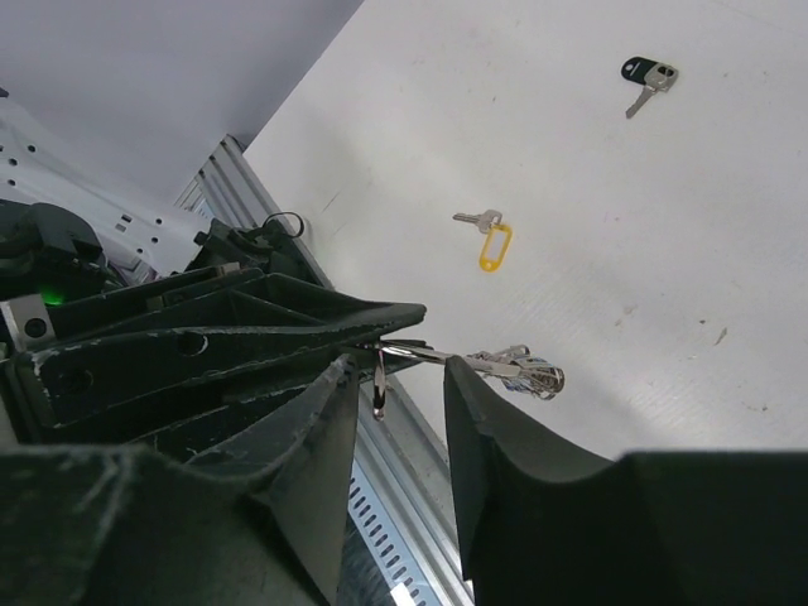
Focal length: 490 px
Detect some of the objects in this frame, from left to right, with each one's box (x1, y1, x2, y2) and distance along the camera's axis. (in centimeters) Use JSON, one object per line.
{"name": "silver key", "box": [452, 210, 502, 234], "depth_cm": 49.2}
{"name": "yellow key tag", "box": [480, 223, 513, 273], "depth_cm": 47.9}
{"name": "black key tag", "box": [621, 57, 659, 86], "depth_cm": 44.4}
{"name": "silver key", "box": [626, 63, 678, 119], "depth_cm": 42.7}

